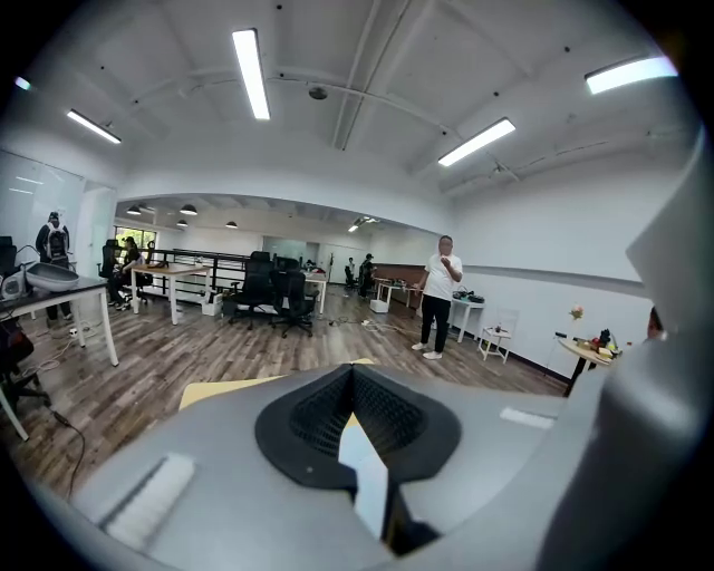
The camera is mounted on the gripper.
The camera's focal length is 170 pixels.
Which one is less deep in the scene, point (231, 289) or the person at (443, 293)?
The person at (443, 293)
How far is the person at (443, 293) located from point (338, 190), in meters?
Roughly 2.56 m
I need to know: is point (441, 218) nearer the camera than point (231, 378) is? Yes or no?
No
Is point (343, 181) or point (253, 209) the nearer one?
Point (343, 181)
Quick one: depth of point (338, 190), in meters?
Roughly 2.96 m
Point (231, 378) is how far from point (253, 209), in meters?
Roughly 4.96 m
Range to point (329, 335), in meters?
Roughly 2.50 m
